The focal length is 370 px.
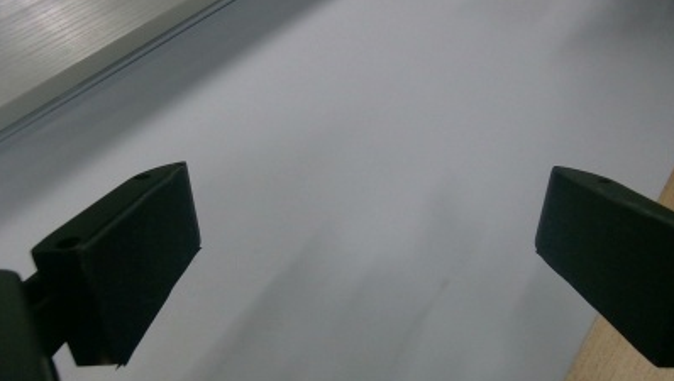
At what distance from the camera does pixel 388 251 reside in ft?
0.453

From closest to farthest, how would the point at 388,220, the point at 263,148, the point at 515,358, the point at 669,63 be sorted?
the point at 515,358
the point at 388,220
the point at 263,148
the point at 669,63

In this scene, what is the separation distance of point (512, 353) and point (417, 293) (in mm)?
35

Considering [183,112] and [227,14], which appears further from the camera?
[227,14]

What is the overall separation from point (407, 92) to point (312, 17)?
3.14 inches

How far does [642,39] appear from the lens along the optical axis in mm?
197

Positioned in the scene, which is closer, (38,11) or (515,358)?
(515,358)

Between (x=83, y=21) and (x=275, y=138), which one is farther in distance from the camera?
(x=83, y=21)

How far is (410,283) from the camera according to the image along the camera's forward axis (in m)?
0.131

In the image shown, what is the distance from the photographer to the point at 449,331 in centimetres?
12.2

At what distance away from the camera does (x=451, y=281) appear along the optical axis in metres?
0.131

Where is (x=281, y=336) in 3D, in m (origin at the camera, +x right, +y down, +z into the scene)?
(-0.018, 0.049, 0.123)

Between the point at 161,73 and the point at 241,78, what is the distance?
44 mm

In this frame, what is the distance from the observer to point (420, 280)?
5.18 inches

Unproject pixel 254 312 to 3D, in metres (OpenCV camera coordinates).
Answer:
(-0.028, 0.042, 0.128)

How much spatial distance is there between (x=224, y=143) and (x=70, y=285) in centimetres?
11.4

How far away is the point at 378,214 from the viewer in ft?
0.482

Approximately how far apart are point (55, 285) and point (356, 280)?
0.091 meters

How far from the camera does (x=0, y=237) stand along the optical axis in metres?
0.147

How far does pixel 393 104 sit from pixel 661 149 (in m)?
0.119

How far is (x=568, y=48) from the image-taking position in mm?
195

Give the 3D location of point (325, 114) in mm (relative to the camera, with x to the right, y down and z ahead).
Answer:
(-5, -37, 176)

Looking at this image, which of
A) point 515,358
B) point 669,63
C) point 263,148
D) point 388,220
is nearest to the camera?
point 515,358
